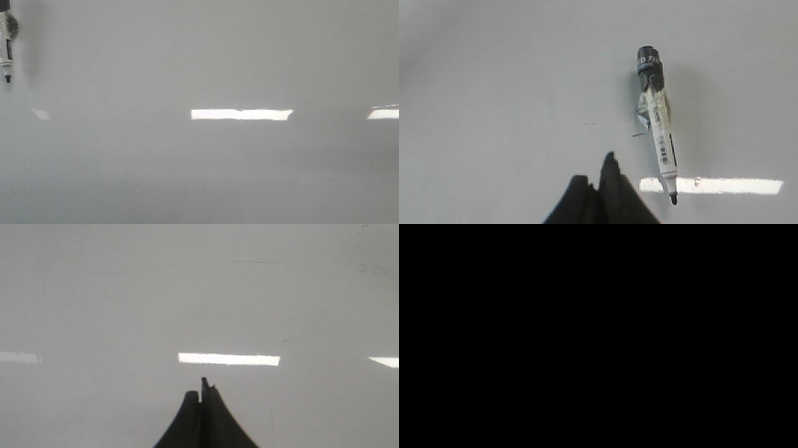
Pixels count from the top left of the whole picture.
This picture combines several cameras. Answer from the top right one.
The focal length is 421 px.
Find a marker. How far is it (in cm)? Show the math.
Location: (659, 123)
Endpoints: (646, 46), (661, 176)
Span in the image = sqrt((661 - 646)^2 + (176 - 46)^2) = 131 px
Real span ≈ 11.4 cm
Distance = focal length * real span / span in the image = 421 * 11.4 / 131 = 36.6 cm
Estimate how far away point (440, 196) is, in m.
0.371
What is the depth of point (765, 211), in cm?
36.3
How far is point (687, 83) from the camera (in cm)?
39.4
